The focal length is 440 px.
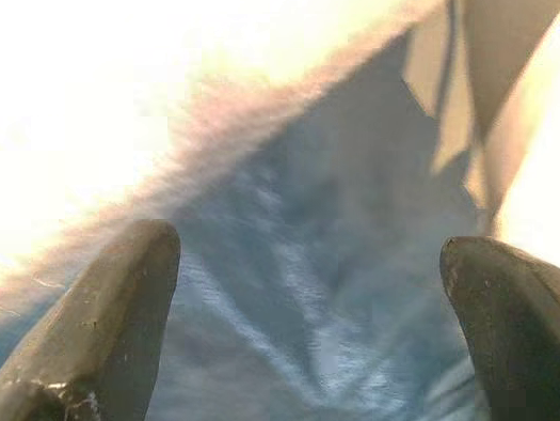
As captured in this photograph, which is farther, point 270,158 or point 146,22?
point 270,158

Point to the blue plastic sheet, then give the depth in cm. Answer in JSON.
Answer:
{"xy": [324, 297], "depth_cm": 30.8}

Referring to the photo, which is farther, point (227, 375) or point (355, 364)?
point (355, 364)

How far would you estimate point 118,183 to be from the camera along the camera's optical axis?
0.572 feet

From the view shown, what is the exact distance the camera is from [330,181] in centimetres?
27.5

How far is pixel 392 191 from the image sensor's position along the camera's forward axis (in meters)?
0.32

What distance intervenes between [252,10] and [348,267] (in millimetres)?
197

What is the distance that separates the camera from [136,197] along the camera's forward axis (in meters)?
0.18

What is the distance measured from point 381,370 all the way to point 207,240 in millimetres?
223

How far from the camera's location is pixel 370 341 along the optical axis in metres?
0.35

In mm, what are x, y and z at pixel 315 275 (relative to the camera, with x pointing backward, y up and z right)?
(-295, -43, 23)

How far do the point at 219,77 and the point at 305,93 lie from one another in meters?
0.06

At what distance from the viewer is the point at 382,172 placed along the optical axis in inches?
12.00

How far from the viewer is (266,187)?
9.54 inches

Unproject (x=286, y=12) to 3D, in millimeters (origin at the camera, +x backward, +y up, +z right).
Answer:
(-181, 82, 3)

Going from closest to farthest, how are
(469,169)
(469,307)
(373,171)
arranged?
1. (469,307)
2. (373,171)
3. (469,169)

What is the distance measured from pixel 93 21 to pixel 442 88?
0.848ft

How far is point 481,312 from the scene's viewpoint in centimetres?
8.7
